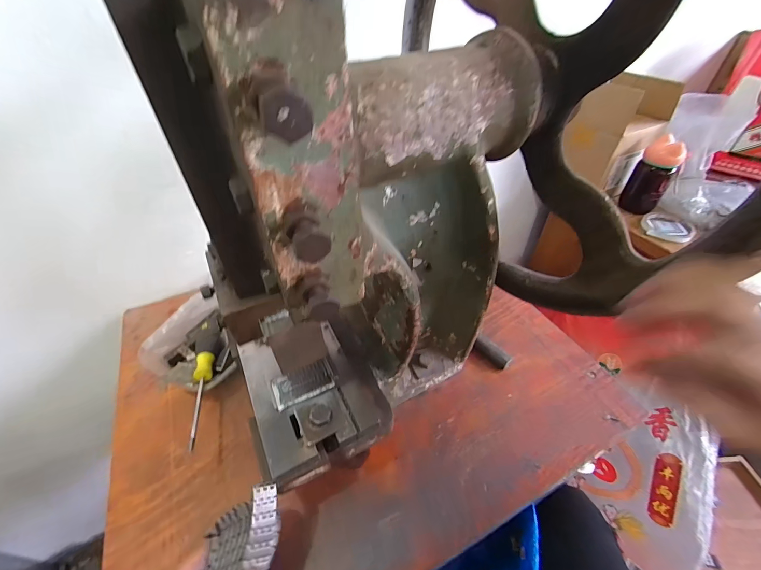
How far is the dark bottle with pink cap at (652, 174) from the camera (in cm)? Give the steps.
Opposite edges: (673, 135), (627, 212)
Real size ≈ 18.7 cm
Size in pixels = sqrt((673 - 627)^2 + (212 - 135)^2) = 90 px
Focal length ≈ 330 px
Depth = focal length * real size / size in pixels = 330 * 18.7 / 90 = 68.6 cm
